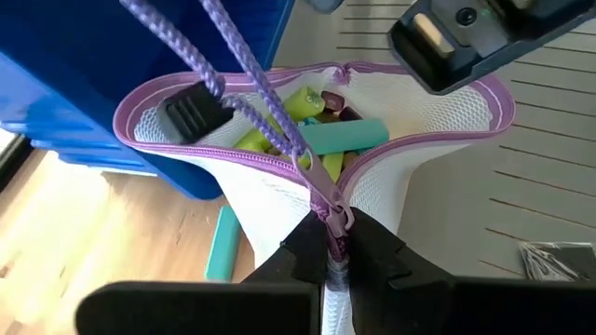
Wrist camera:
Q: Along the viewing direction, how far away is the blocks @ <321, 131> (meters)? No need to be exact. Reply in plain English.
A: 0.18 m.
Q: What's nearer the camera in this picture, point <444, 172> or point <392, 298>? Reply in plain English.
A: Point <392, 298> is nearer.
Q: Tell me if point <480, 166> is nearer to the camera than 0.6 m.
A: yes
